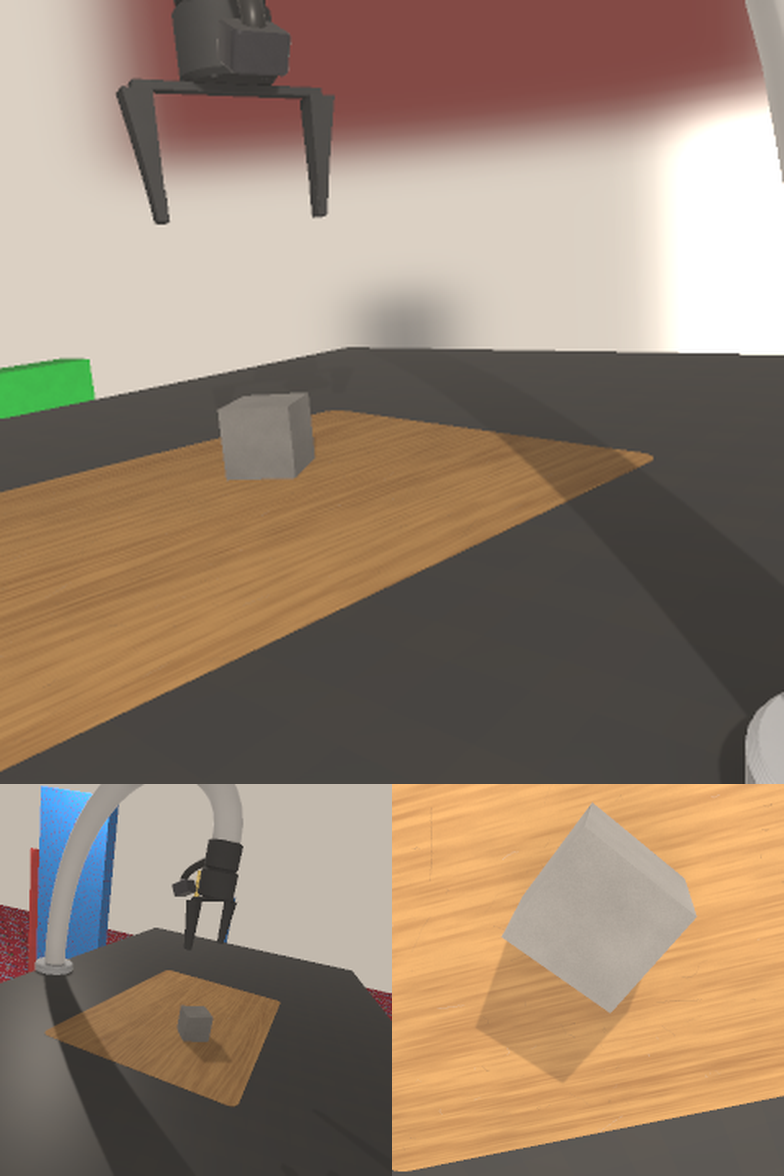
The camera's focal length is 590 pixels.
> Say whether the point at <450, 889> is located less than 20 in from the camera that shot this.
Yes
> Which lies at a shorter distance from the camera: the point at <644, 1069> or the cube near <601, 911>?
The cube near <601, 911>
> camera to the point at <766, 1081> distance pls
12.1 in
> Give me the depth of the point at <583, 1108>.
12.7 in
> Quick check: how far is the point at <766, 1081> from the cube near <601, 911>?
5.9 in
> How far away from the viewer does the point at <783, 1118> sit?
12.5 in
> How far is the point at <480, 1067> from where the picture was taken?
12.4 in
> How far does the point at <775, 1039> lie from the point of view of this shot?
11.7 in
